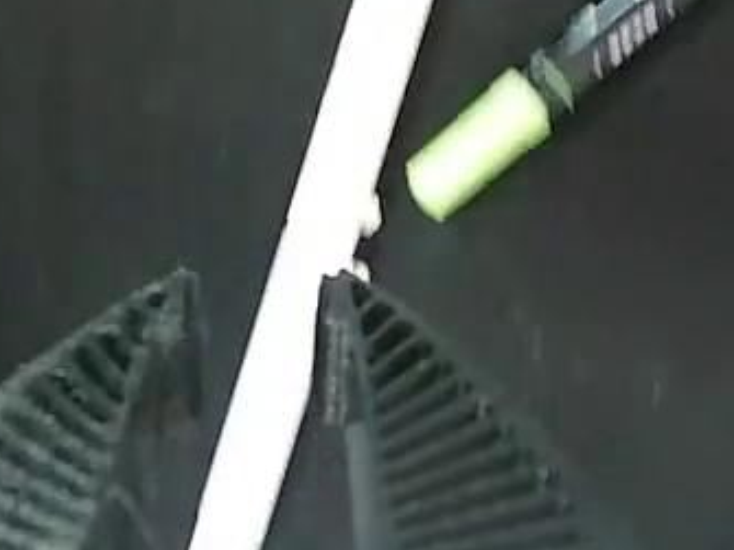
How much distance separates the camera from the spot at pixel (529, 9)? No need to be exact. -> 18 centimeters.
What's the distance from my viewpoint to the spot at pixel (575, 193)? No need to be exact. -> 19 centimeters or so.
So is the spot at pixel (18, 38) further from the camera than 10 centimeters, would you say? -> yes
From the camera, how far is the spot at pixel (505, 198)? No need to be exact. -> Roughly 19 centimeters from the viewpoint.
